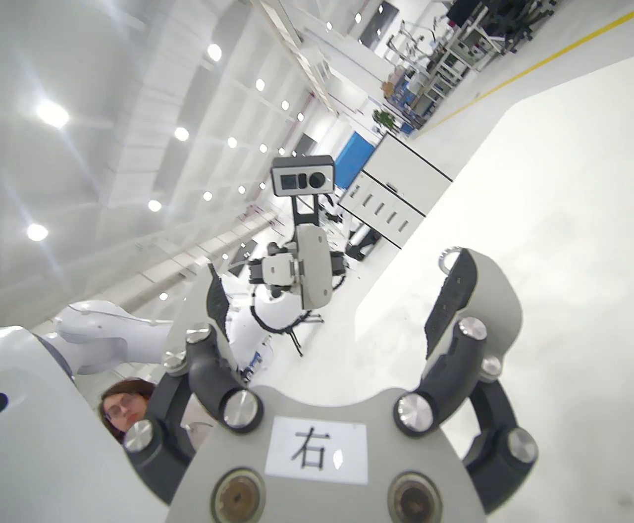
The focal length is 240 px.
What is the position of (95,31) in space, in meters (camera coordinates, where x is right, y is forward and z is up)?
(-2.770, 2.555, 2.668)

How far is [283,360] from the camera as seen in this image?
388.8 cm

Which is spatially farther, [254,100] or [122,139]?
[254,100]

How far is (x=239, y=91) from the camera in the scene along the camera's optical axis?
16.896 ft

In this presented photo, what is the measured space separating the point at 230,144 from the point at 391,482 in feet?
21.543

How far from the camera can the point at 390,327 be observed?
44.5 centimetres

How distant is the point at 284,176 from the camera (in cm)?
26.4

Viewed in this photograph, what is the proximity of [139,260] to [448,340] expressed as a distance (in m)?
6.727

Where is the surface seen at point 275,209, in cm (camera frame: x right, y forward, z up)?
(-148.1, 820.0, 132.8)

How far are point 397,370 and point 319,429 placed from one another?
34.2 centimetres

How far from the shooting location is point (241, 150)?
20.024 feet

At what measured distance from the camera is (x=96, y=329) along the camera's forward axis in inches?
17.24

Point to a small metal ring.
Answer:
(448, 256)

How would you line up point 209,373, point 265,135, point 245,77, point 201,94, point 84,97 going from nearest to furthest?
point 209,373
point 84,97
point 201,94
point 245,77
point 265,135

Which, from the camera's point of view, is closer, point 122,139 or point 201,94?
point 122,139

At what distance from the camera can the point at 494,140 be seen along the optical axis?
477 mm

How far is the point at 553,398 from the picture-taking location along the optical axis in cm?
16.3

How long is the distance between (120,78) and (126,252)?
10.916 ft
